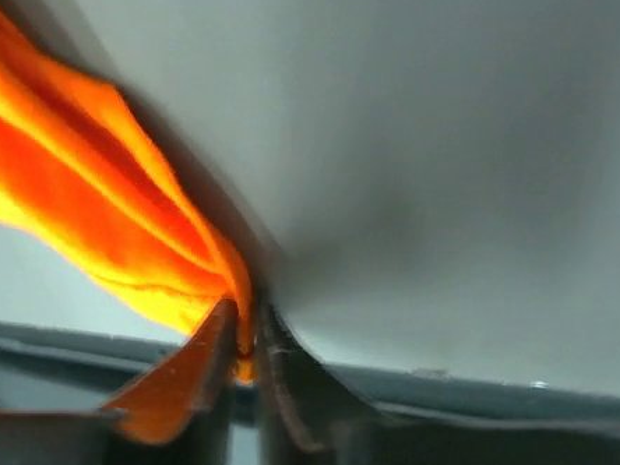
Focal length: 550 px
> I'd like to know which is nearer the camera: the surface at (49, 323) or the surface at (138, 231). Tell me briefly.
The surface at (138, 231).
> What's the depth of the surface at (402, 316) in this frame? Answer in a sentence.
I'd estimate 5.1 inches.
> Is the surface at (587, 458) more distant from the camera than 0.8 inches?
Yes
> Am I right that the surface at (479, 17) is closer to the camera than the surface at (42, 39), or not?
Yes
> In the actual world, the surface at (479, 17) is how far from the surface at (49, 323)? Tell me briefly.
Straight line: 8.7 inches.
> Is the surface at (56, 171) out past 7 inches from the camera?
No
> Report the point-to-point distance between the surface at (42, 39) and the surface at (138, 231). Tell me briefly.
Somewhere around 2.0 inches.
